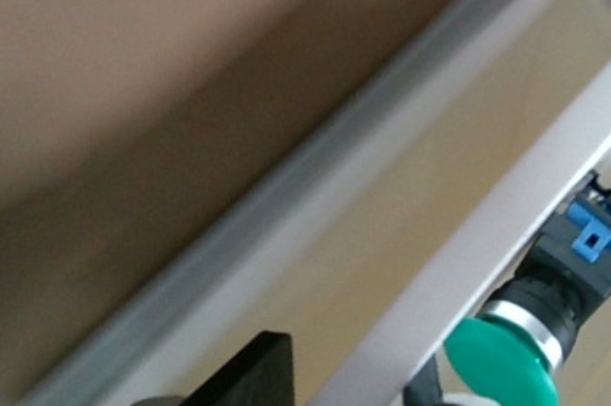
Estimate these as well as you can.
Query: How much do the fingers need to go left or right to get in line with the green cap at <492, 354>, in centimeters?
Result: In the left-right direction, the green cap at <492, 354> is displaced from the claw by 3.8 centimeters right.
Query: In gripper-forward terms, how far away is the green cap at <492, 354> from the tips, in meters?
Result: The fingertips would draw even with the green cap at <492, 354> after a forward move of 0.010 meters.
